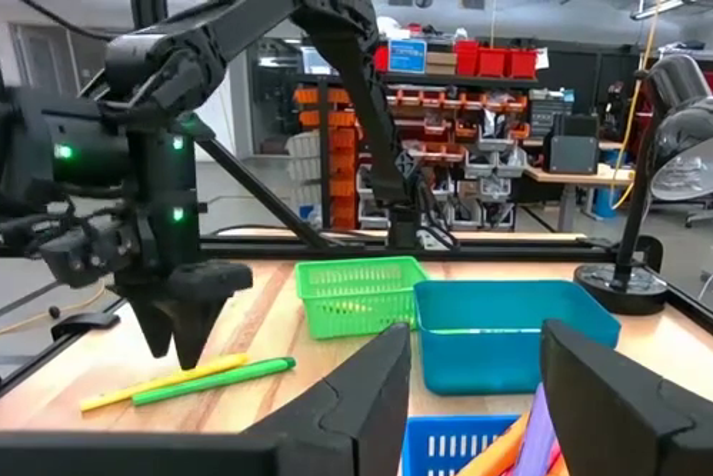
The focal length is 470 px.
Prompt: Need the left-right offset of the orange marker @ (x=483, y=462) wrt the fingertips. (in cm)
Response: right: 2.3

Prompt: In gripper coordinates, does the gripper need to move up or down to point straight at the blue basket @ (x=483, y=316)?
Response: down

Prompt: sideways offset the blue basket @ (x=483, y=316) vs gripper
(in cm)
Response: right: 5.3

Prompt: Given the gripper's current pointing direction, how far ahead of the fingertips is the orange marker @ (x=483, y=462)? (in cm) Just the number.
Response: 11.7

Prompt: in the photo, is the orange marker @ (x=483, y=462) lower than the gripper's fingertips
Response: yes

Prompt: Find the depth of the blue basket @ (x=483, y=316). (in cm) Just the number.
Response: 51.7

